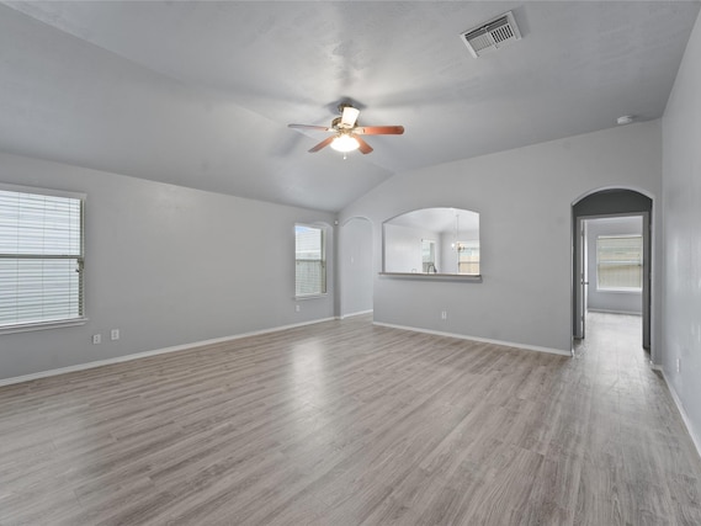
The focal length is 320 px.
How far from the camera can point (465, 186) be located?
5.43 meters

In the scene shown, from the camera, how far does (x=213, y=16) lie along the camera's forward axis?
225 centimetres

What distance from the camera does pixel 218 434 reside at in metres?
2.38

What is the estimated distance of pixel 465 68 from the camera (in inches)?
117

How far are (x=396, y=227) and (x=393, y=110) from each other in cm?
518

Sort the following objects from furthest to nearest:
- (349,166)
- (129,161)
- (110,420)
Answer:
1. (349,166)
2. (129,161)
3. (110,420)

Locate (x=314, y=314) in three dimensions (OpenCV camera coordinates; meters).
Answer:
(-0.79, 1.12, 6.96)

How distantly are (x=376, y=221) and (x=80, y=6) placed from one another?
518cm

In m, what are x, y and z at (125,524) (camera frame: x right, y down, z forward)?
(-1.11, 1.29, 1.53)

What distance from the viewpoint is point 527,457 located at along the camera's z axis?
7.16 ft

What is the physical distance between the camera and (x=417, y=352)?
4.62 meters

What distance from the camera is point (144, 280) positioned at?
433cm

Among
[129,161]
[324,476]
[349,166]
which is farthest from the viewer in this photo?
[349,166]

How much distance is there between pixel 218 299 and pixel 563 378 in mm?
4808

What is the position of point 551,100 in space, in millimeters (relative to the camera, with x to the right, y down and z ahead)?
(2131, -1736, 3567)

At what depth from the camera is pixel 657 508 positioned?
5.81 feet

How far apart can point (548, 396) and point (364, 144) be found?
317 centimetres

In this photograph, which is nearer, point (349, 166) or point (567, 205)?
point (567, 205)

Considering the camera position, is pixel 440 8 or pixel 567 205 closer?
pixel 440 8

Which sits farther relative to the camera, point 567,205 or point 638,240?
point 638,240

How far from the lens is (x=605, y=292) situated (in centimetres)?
856

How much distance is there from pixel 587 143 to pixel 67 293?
681 cm

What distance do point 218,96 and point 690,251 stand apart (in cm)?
442
